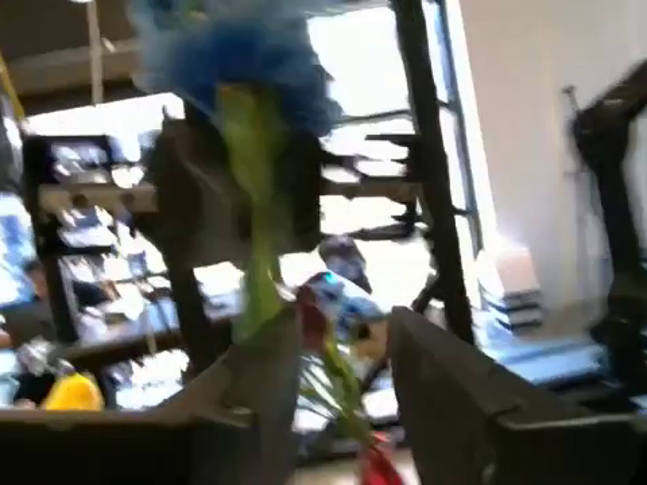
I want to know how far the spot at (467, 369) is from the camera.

0.2 ft.

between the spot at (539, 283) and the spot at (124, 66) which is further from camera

The spot at (539, 283).

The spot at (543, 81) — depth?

9.9 ft.

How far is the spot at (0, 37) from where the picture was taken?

8.8 ft.

